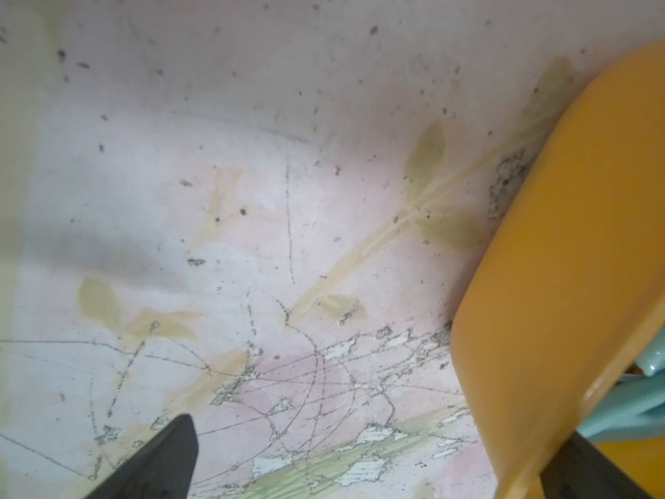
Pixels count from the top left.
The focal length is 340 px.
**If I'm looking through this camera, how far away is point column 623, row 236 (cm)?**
6.7

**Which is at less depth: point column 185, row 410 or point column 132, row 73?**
point column 132, row 73

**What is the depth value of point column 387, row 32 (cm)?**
9.0

